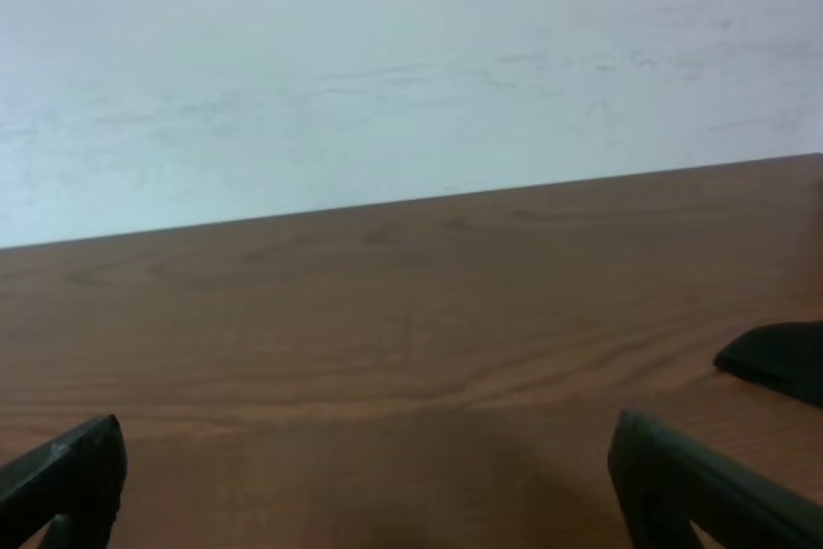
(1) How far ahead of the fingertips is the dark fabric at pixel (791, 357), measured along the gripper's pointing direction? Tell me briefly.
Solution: 0.189 m along the approach axis.
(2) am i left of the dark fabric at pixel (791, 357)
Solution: yes
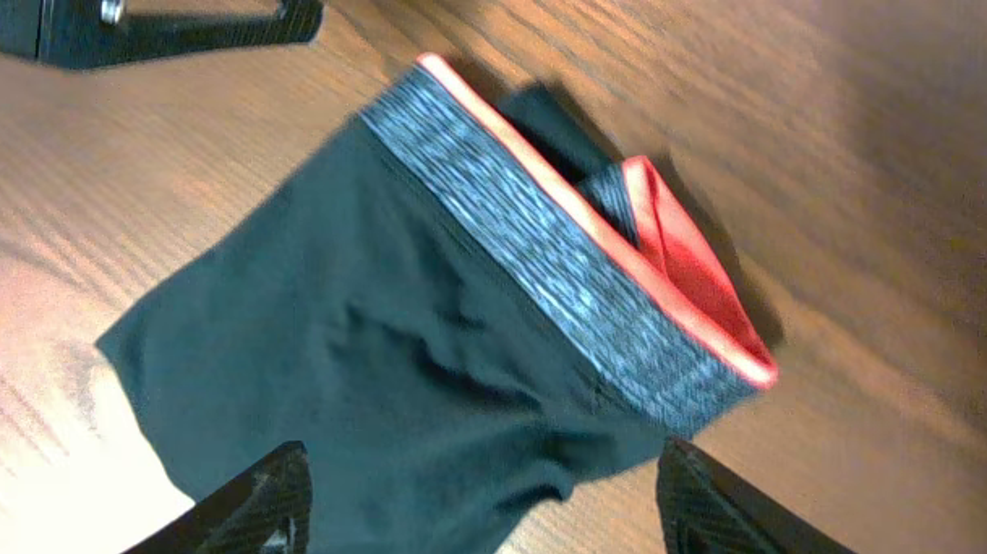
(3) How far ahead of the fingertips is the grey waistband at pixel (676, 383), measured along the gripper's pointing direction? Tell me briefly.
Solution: 0.102 m along the approach axis.
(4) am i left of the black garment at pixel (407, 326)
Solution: no
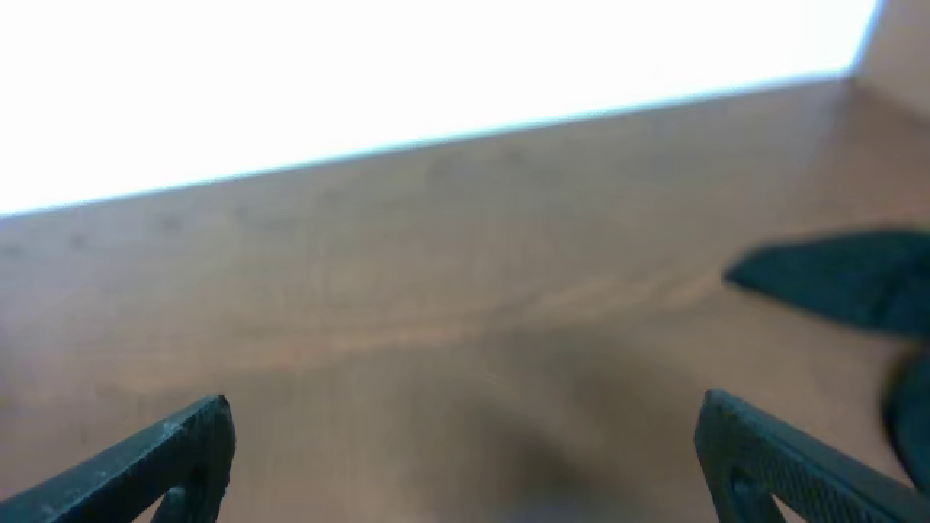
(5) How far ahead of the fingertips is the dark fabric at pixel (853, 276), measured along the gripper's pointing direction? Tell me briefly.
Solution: 0.242 m along the approach axis.
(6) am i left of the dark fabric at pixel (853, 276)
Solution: yes
